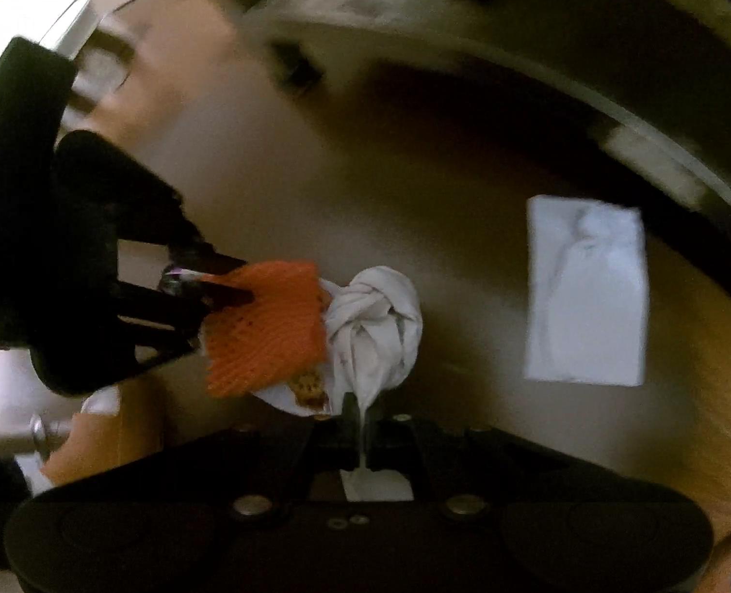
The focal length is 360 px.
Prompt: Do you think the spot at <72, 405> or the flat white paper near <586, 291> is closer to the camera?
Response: flat white paper near <586, 291>

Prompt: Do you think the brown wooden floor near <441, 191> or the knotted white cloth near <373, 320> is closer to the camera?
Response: knotted white cloth

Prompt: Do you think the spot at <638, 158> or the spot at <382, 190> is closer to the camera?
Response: spot at <638, 158>

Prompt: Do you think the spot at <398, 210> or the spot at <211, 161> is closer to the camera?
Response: spot at <398, 210>

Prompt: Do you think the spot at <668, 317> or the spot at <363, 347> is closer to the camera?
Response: spot at <363, 347>

